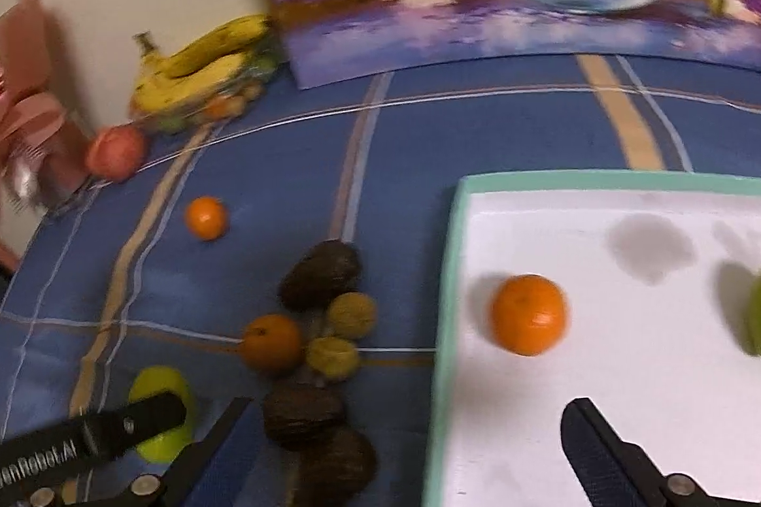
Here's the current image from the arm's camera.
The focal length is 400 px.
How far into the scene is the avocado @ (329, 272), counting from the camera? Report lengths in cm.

roughly 21.6 centimetres

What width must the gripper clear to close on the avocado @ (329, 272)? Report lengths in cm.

roughly 3.1 centimetres

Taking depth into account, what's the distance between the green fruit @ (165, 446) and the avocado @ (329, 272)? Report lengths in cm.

roughly 12.9 centimetres

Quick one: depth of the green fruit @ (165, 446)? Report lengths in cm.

roughly 16.4 centimetres

